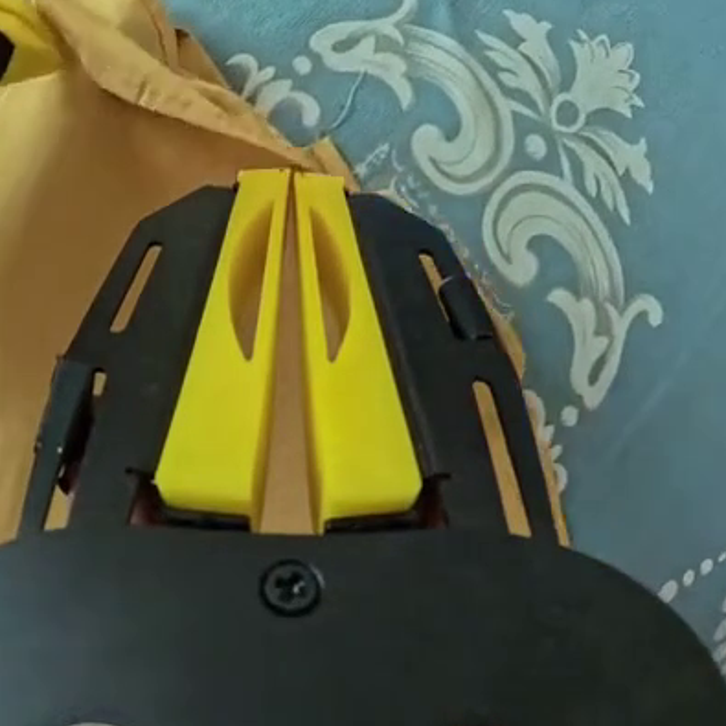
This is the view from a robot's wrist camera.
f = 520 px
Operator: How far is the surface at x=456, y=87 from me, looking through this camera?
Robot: 26.9 cm.
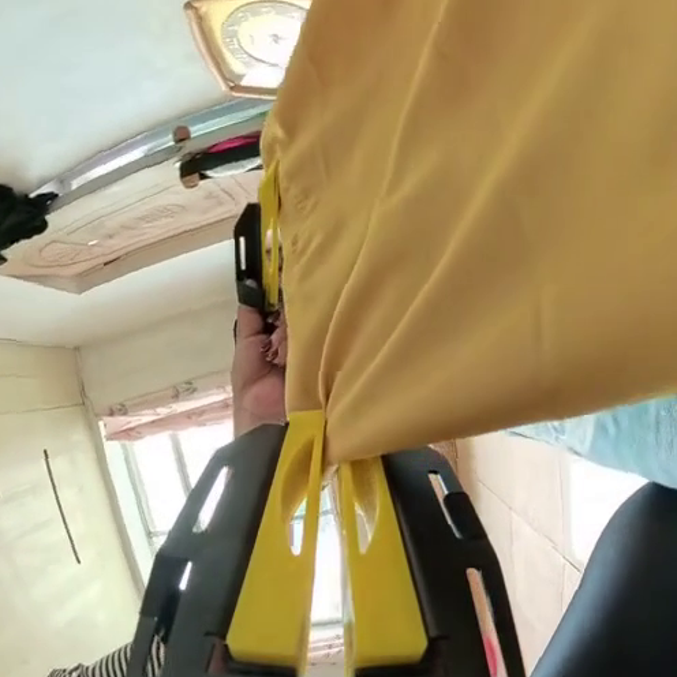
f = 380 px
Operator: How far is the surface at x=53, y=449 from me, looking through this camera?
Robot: 290.9 cm.
